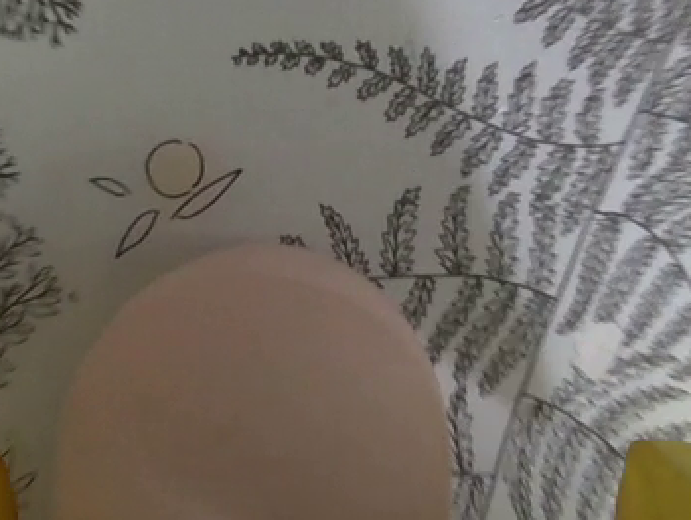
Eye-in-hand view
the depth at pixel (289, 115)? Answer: about 0.094 meters
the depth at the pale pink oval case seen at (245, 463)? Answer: about 0.073 meters
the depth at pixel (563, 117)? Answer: about 0.095 meters
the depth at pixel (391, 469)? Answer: about 0.075 meters
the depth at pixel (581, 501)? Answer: about 0.105 meters
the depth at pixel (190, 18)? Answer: about 0.092 meters
